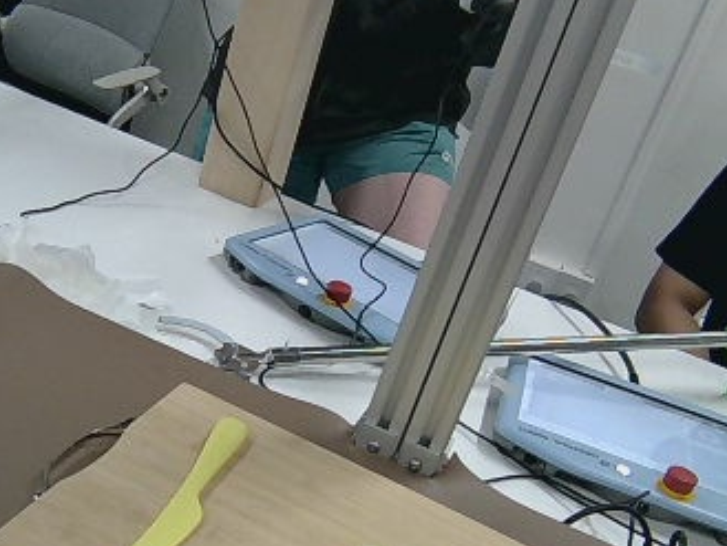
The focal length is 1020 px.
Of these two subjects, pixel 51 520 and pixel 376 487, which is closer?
pixel 51 520

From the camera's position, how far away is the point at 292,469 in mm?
679

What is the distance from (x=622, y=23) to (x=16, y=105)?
1127 millimetres

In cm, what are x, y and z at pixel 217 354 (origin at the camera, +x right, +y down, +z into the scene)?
(-14.5, 8.1, 100.8)

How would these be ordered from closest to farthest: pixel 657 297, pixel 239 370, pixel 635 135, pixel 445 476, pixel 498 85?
pixel 498 85 → pixel 445 476 → pixel 239 370 → pixel 657 297 → pixel 635 135

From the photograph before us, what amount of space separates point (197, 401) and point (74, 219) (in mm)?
580

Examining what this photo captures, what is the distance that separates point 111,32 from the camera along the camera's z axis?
251.3cm

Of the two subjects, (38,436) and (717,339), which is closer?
(38,436)

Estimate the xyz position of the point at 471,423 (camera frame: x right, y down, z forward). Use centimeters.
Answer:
(11.1, 15.5, 106.2)

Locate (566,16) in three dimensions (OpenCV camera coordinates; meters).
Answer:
(0.116, -0.148, 0.630)

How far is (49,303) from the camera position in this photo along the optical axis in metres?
0.812

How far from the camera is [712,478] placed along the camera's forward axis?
104.6 centimetres

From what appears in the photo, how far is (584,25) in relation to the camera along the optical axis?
62.8 cm

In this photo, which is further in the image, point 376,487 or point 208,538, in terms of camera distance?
point 376,487

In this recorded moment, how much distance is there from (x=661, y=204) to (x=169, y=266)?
1690 mm

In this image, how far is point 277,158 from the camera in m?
1.436

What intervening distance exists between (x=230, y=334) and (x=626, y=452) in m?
0.419

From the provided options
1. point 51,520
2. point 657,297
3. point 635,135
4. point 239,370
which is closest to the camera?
point 51,520

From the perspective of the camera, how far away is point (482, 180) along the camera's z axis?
0.669m

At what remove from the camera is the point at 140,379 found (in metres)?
0.752

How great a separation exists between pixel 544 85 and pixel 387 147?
1.064 metres

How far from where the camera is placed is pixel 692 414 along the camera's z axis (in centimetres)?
116.5

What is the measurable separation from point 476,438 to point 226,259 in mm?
394
